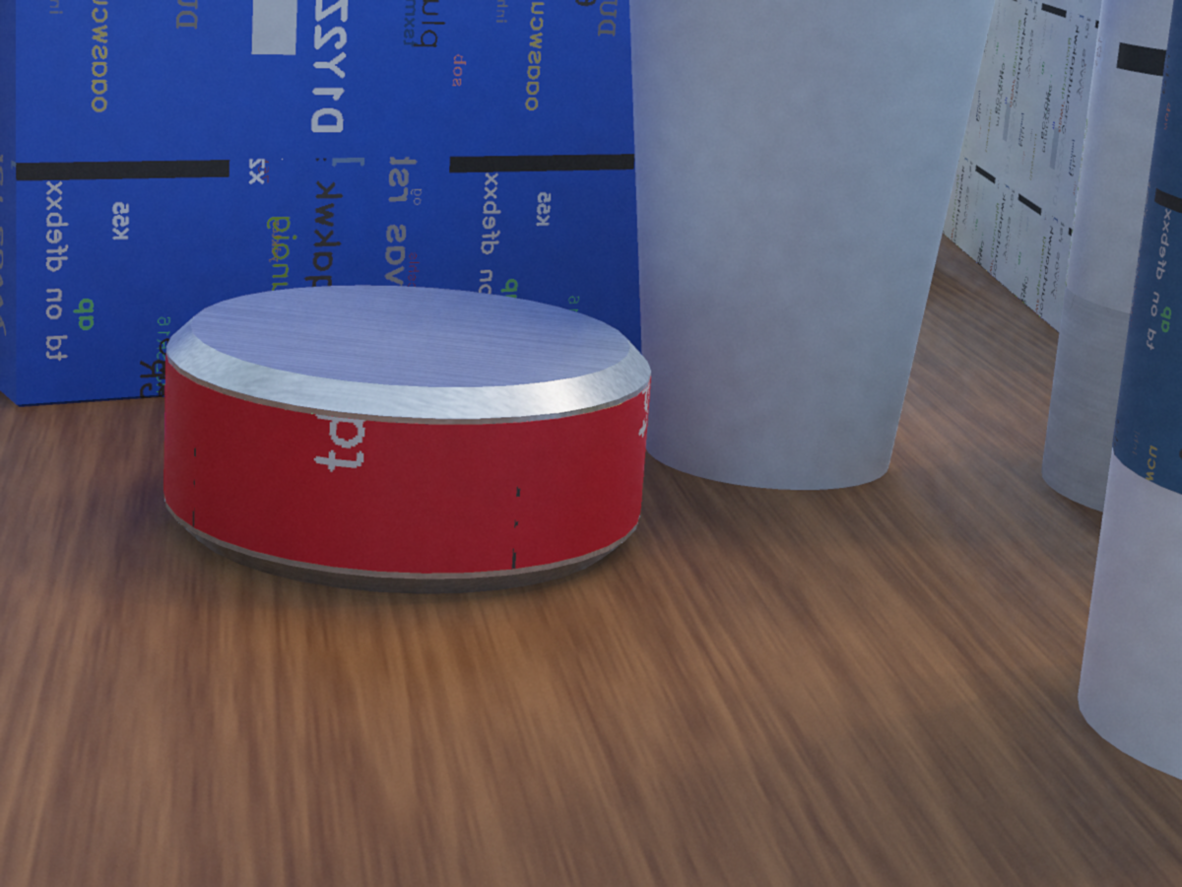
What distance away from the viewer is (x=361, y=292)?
416mm

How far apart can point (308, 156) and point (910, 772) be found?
22.1 cm

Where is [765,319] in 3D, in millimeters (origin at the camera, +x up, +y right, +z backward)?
(24, 33, -420)

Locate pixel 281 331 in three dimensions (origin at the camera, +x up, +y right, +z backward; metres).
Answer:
(0.019, -0.054, -0.381)

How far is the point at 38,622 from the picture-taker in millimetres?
337

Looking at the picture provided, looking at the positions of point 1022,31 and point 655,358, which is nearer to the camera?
point 655,358

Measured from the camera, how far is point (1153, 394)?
12.08 inches

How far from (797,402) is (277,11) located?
13.6cm

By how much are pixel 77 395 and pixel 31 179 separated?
0.152 ft

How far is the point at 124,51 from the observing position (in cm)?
44.2

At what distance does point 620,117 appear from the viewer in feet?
1.654

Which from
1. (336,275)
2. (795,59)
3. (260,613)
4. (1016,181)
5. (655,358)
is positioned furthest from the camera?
(1016,181)

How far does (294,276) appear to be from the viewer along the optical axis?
47.4 centimetres

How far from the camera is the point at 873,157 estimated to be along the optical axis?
410mm

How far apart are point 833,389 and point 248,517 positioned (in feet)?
0.411

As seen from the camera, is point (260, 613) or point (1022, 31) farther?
point (1022, 31)

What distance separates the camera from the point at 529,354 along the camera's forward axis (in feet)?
1.238
